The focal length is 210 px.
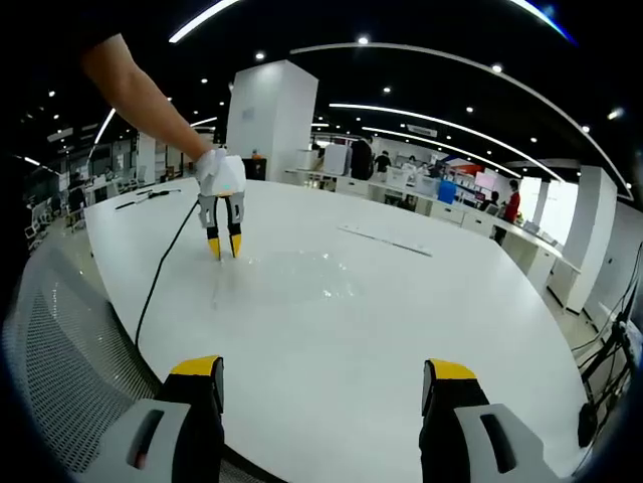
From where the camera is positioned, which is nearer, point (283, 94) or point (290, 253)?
point (290, 253)

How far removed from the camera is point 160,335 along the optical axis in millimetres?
204

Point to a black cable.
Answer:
(158,271)

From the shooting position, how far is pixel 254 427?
140 mm

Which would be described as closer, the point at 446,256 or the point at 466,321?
the point at 466,321

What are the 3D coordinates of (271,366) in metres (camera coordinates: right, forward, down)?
(-0.054, 0.208, 0.118)

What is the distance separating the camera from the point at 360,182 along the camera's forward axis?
2383mm

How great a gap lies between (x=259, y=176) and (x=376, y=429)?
112.01 inches

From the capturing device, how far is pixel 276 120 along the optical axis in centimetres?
234.9

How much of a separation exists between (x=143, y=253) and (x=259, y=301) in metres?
0.34

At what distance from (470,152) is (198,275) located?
670.0cm

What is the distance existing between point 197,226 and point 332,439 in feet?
1.98

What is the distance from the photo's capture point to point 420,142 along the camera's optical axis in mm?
4859

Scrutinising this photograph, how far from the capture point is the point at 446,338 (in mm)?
267

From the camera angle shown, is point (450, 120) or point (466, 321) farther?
point (450, 120)

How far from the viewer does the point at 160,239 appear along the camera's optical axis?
0.44m

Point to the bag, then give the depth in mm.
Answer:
[291, 277], 376 mm

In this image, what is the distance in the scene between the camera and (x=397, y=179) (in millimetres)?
2252

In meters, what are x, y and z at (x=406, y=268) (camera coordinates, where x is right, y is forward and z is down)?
(0.198, 0.466, 0.022)
